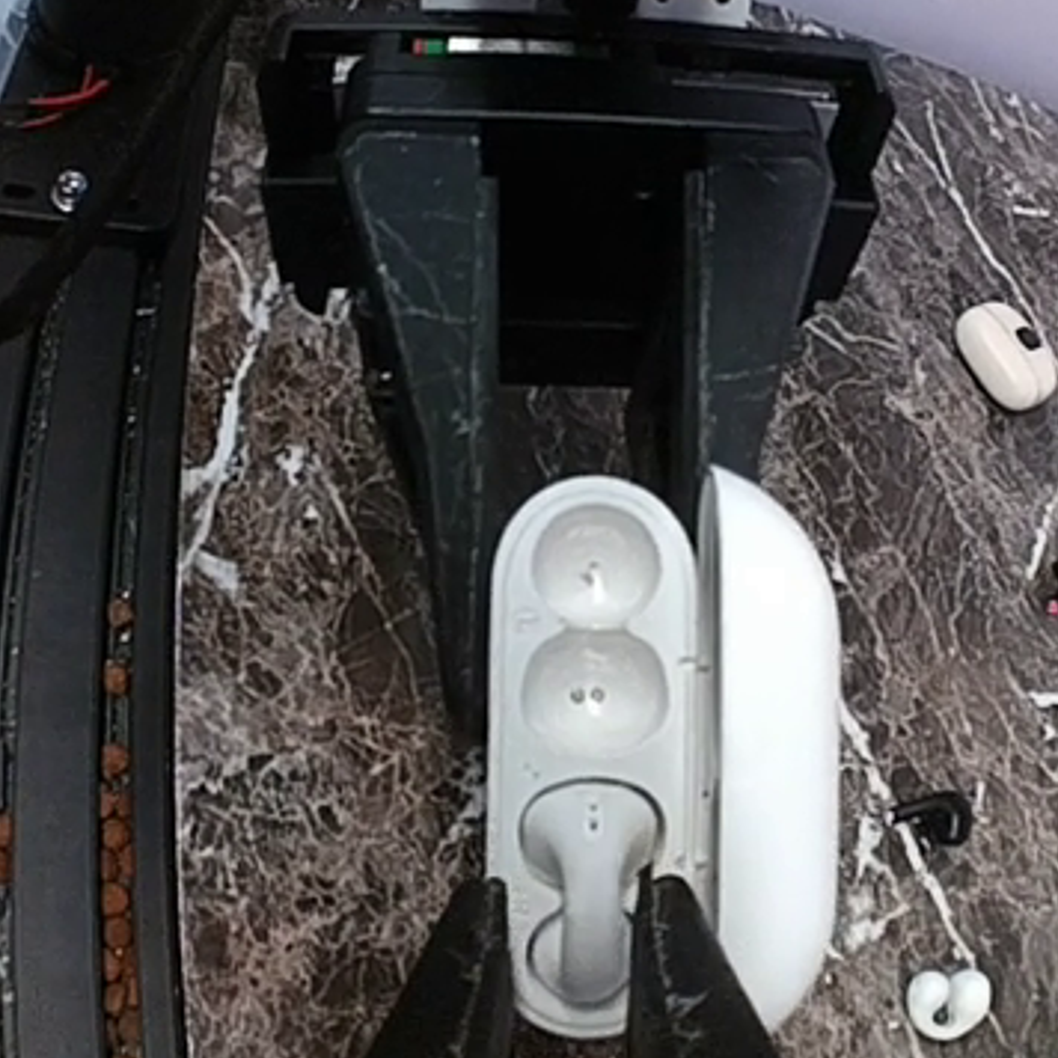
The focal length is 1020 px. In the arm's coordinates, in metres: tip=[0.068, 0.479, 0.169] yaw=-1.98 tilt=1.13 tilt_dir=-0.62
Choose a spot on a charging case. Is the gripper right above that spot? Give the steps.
Charging case: pixel (664, 676)
Spot straight below the gripper: (308, 990)
Gap right in the image ≈ 0.009 m
Gap up in the image ≈ 0.027 m
Image right, in the arm's axes = (cos(yaw), sin(yaw)) = (cos(-1.98), sin(-1.98)) = (-0.398, -0.917)
Image up, in the arm's axes = (-sin(yaw), cos(yaw)) = (0.917, -0.398)
Move = gap right × image right + gap up × image up = 0.009 × (-0.398, -0.917) + 0.027 × (0.917, -0.398) = (0.021, -0.019) m
Target = tip + move = (0.068, 0.479) + (0.021, -0.019) = (0.089, 0.460) m
Length of the move = √(0.021² + (-0.019)²) = 0.028 m
Lined up (within 0.02 m)? 0.028 ≥ 0.02, so no
